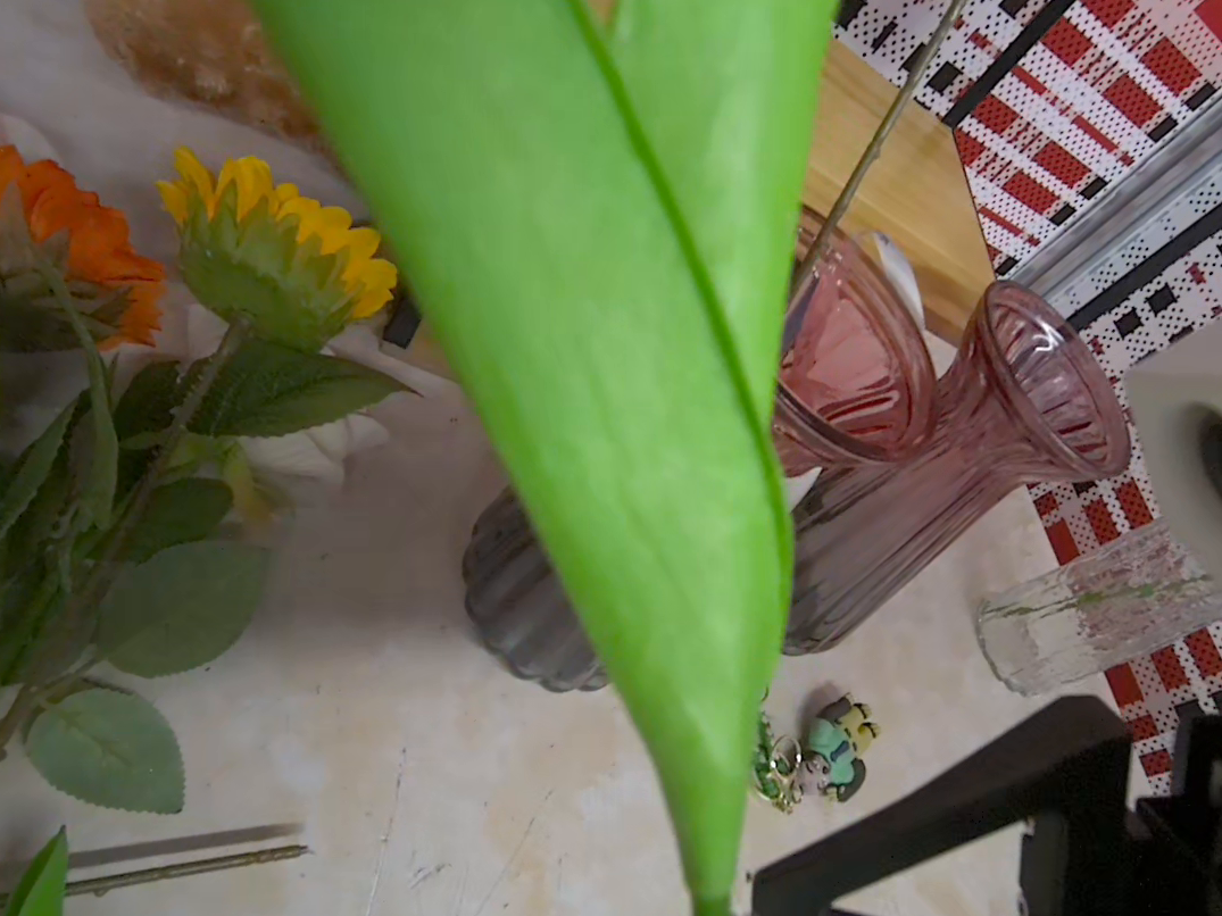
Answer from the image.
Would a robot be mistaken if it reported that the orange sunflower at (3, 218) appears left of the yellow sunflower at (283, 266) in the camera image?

no

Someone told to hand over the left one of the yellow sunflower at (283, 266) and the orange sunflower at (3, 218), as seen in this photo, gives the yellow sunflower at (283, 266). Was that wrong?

yes

